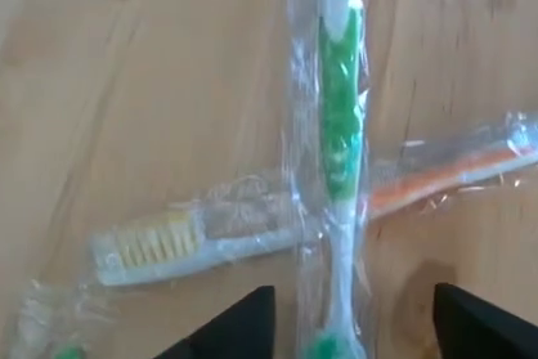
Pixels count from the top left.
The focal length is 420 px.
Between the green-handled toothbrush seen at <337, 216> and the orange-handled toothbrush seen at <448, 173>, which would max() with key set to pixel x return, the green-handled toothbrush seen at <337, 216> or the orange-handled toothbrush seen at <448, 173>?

the orange-handled toothbrush

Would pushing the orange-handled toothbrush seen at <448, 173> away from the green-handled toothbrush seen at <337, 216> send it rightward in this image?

yes

